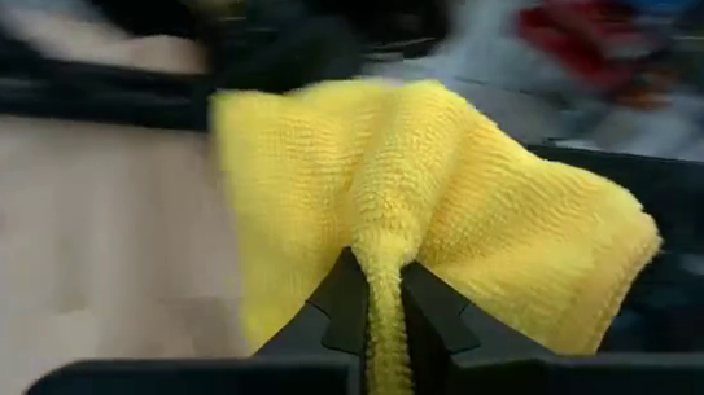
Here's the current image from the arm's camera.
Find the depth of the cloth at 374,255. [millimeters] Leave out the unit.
89
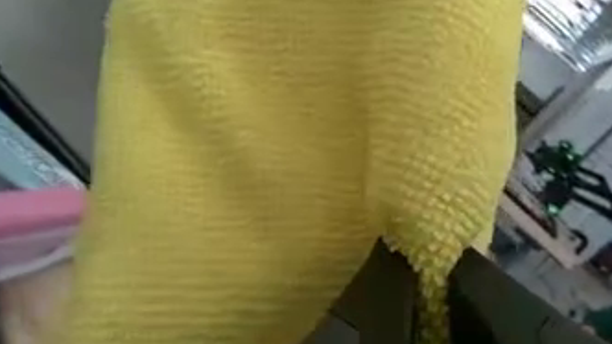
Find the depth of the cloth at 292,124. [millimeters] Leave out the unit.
103
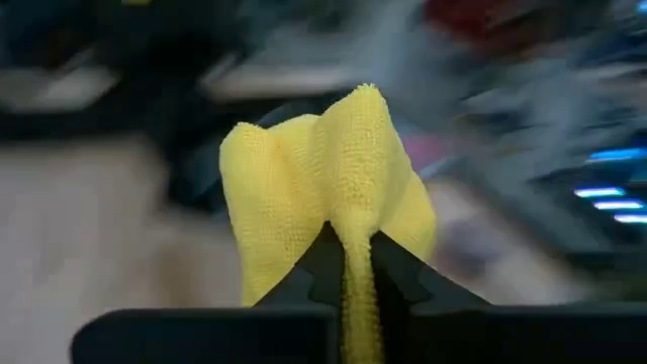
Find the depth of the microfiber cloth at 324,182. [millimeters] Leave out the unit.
101
